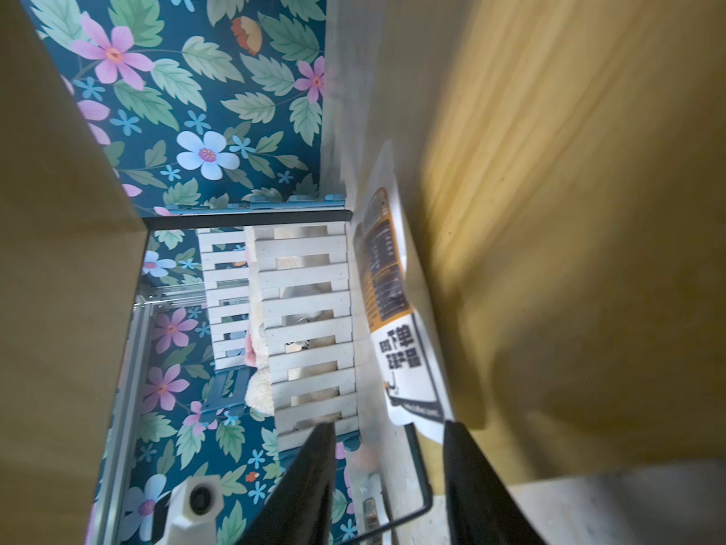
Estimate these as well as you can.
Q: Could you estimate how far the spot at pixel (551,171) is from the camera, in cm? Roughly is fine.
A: Close to 7 cm.
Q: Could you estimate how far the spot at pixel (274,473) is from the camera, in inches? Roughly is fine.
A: The spot at pixel (274,473) sits about 24 in away.
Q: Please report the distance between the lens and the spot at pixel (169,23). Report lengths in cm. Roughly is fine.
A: I'd say 37 cm.
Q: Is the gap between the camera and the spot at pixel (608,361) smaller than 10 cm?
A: yes
